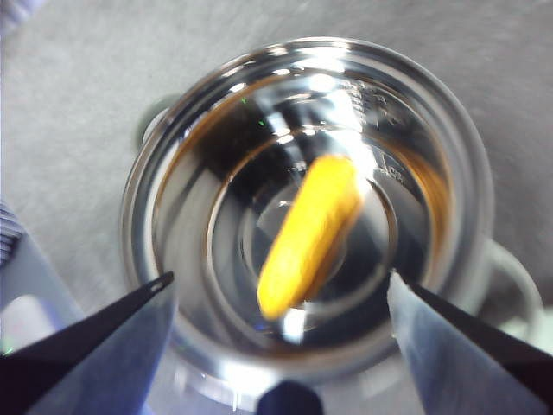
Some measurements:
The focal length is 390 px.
If a person described the sage-green round steamer @ (203,181) as being to the left of the stubby yellow corn @ (309,233) here, did they make an error?
Answer: No
Slicing the image top to bottom at a point between the sage-green round steamer @ (203,181) and the stubby yellow corn @ (309,233), would the sage-green round steamer @ (203,181) be in the right or left half?
Answer: Left
